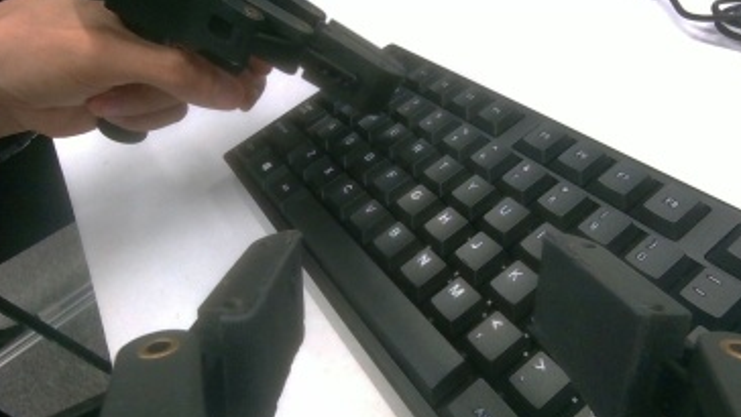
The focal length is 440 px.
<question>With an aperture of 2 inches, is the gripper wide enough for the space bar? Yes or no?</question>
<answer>yes</answer>
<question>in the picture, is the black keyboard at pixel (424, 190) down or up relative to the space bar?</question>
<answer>up</answer>
